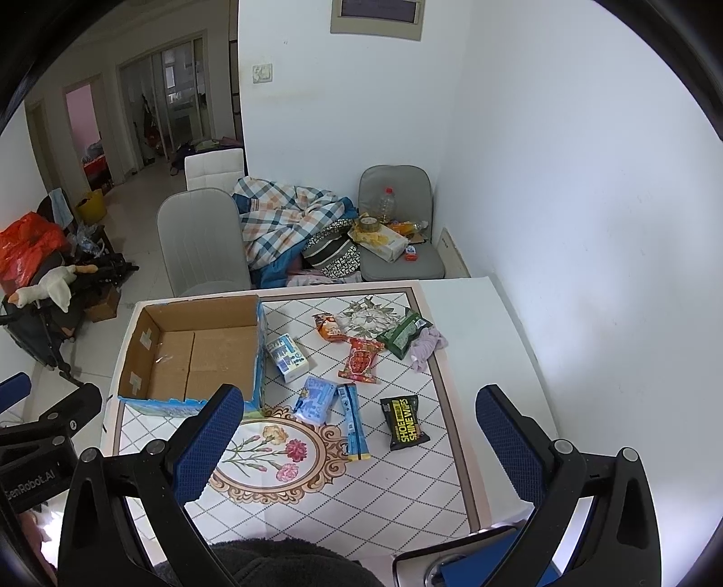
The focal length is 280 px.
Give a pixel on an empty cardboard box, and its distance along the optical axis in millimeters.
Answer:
(194, 352), 603 millimeters

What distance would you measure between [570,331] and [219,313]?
864 millimetres

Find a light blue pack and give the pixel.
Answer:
(316,400)

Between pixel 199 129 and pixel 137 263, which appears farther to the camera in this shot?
pixel 199 129

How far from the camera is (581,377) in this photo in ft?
1.614

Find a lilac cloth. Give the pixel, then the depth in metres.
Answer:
(429, 344), 0.634 metres

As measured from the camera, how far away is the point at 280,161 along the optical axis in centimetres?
119.3

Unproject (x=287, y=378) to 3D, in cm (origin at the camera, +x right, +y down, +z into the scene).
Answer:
(-15.1, 15.4, 57.2)

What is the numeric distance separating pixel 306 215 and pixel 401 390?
3.015 feet

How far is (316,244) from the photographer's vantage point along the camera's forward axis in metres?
1.221

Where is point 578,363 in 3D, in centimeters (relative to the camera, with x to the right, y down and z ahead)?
(53.1, 13.7, 51.0)

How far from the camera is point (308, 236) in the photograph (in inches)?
46.29

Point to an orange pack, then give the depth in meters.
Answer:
[329,326], 0.641 meters

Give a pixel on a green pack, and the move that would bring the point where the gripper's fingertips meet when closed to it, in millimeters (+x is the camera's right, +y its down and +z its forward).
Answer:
(405,338), offset (109, 38, 519)

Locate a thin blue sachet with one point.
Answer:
[354,420]

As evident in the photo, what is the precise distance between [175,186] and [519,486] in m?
3.833

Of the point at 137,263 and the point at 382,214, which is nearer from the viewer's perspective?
the point at 382,214

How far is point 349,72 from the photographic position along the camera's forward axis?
880mm

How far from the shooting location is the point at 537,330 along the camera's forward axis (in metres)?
0.676

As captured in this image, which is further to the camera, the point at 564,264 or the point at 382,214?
the point at 382,214

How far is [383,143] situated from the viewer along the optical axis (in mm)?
1168

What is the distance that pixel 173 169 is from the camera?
2917mm

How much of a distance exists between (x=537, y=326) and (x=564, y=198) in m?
0.363
